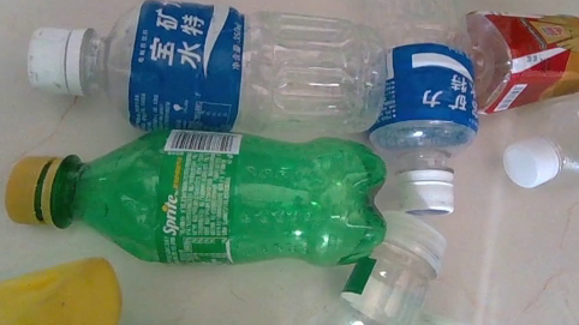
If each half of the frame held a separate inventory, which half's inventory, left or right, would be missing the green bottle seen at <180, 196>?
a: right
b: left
a
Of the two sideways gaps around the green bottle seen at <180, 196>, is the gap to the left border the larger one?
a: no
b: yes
a
